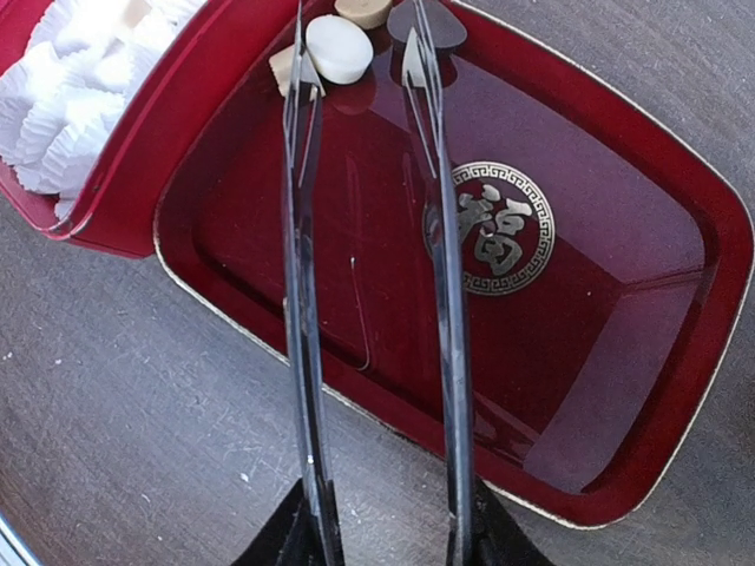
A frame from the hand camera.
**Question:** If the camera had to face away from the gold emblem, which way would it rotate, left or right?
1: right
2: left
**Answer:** 2

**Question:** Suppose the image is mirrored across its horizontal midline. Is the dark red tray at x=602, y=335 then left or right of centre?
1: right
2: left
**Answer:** 1

